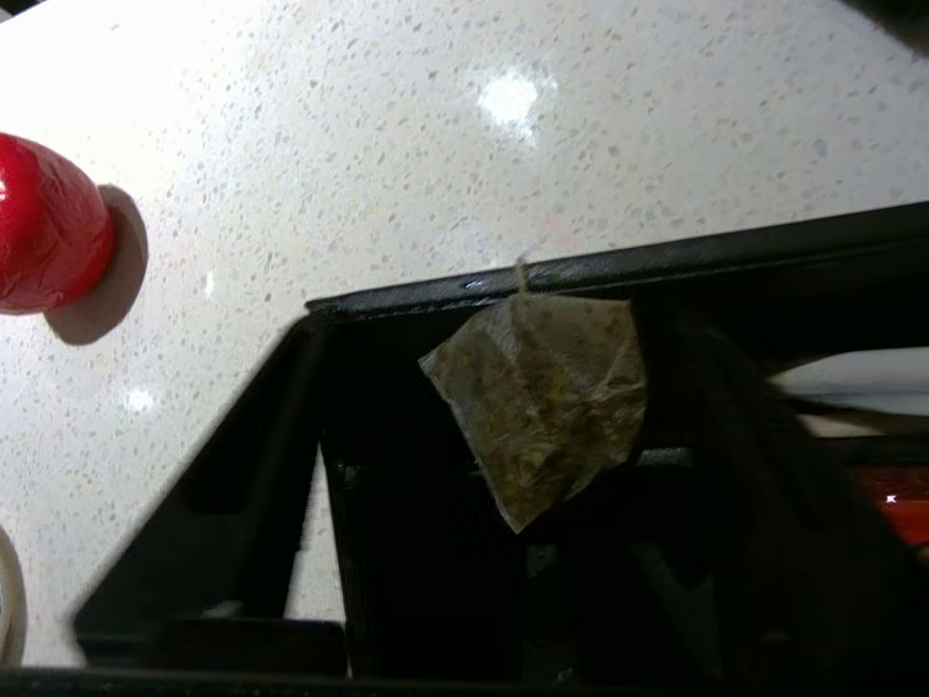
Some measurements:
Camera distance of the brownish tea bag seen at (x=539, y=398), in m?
Roughly 0.112 meters.
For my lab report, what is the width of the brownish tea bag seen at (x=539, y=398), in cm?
Just about 3.9 centimeters.
